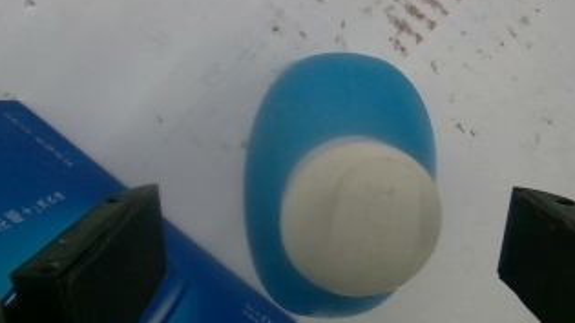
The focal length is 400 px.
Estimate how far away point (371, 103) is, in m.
0.095
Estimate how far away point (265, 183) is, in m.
0.095
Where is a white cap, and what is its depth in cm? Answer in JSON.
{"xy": [360, 205], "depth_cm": 7.1}
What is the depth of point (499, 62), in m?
0.257
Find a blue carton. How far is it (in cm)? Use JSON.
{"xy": [2, 183], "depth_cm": 18.3}
